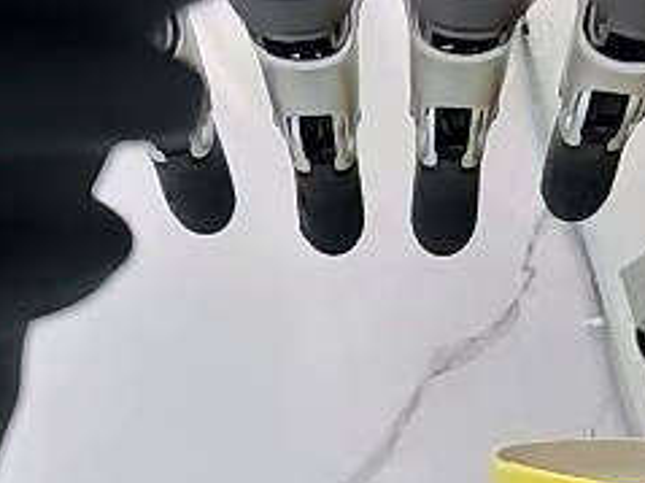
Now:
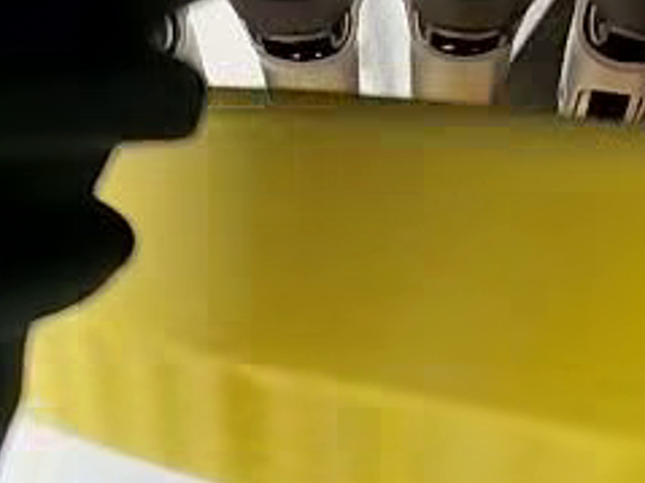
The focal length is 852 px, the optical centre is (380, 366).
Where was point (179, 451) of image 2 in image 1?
out of view
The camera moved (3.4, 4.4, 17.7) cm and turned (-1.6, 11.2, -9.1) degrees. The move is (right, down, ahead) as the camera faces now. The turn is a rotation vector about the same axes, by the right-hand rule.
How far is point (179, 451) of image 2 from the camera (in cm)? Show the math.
Match in image 1: out of view, so can't triangulate
Depth ≈ 10.4 cm
